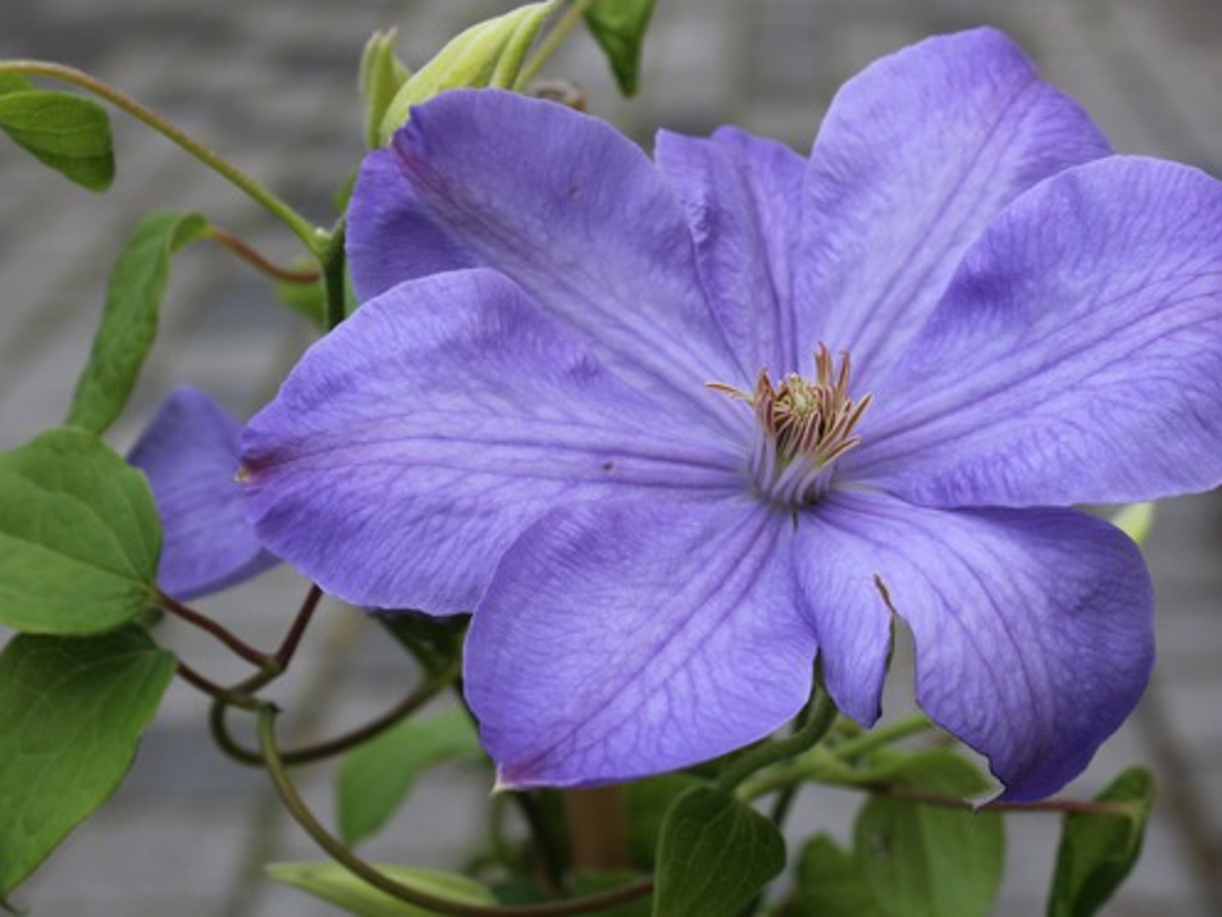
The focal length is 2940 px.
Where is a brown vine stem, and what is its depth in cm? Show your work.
Position in the image: (336, 740)
Edge pixels: (225, 750), (452, 679)
Size in the image = √((452 - 225)² + (750 - 679)²) = 238 px
Actual size ≈ 3.8 cm
Depth = focal length × actual size / size in the image = 2940 × 3.8 / 238 = 46.9 cm
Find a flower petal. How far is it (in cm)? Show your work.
Position in the image: (452, 442)
Edge pixels: (250, 481), (737, 447)
Size in the image = √((737 - 250)² + (481 - 447)²) = 488 px
Actual size ≈ 6.0 cm
Depth = focal length × actual size / size in the image = 2940 × 6.0 / 488 = 36.1 cm
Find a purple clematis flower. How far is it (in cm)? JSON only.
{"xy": [777, 415], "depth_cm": 39.1}
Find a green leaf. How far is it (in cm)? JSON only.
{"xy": [60, 740], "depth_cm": 41.2}
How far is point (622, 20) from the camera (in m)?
0.48
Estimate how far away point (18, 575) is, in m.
0.42
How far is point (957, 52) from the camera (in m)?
0.41
